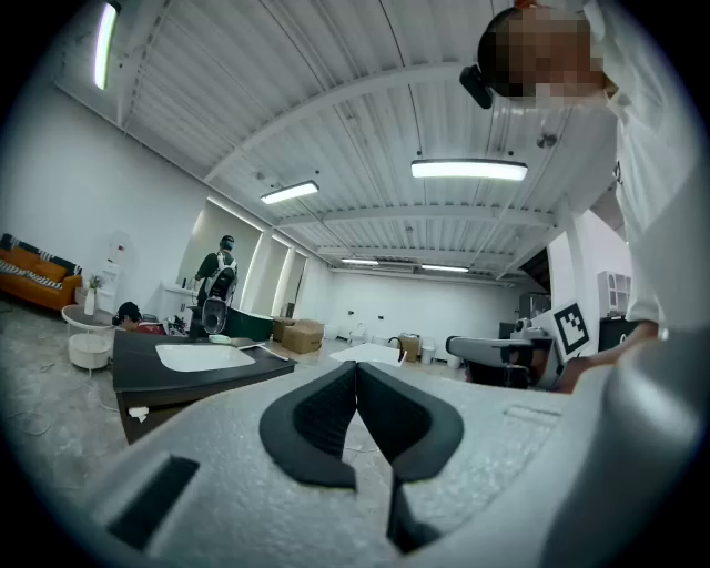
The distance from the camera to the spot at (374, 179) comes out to 2.15 m.
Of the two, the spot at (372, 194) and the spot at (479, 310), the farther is the spot at (479, 310).
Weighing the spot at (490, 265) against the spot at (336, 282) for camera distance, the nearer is the spot at (490, 265).
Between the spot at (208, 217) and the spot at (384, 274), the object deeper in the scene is the spot at (384, 274).
